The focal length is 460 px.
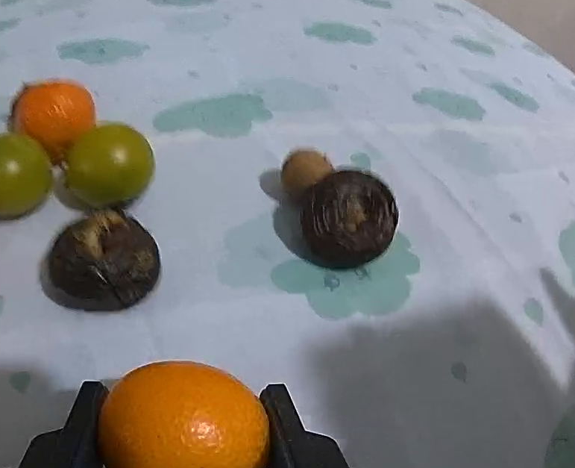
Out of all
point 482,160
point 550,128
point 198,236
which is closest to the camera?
point 198,236

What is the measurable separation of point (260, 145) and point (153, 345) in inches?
4.98

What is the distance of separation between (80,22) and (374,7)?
1.057ft

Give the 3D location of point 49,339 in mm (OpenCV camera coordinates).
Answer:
(-79, 35, 136)

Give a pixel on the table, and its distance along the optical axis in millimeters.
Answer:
[253, 52], 321 millimeters

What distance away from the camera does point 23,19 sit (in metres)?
0.335

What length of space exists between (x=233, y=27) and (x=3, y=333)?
0.306 m

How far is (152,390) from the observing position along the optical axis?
0.090 meters

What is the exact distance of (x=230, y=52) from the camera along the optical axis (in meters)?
0.315

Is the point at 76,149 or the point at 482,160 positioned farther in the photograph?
the point at 482,160

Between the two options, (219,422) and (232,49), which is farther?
(232,49)

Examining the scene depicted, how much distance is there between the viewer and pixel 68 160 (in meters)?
0.168

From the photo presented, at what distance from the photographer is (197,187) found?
0.204 metres

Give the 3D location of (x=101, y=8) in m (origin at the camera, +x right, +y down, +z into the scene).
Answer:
(-0.159, -0.214, 0.363)

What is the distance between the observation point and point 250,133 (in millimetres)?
242

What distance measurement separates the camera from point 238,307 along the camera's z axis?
16.2 cm

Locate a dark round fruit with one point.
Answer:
[105,259]

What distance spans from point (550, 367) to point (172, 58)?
29.0 centimetres

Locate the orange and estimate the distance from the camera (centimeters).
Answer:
(182, 433), 8.5 centimeters

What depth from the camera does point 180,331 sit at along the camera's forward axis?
0.151m
